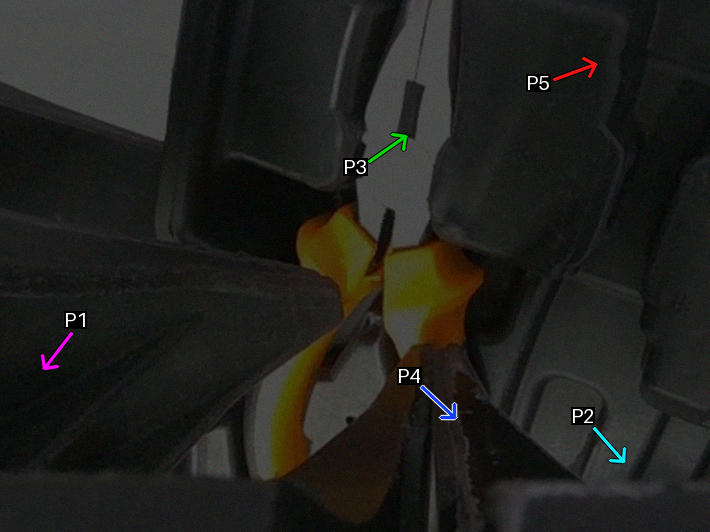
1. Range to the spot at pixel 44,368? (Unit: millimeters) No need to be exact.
111
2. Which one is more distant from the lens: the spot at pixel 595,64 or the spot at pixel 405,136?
spot at pixel 405,136
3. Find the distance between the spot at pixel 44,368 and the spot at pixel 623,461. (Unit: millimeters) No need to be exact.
118
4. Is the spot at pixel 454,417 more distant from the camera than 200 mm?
No.
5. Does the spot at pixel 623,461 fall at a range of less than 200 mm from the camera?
Yes.
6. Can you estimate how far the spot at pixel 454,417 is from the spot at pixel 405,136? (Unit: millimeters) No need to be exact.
59
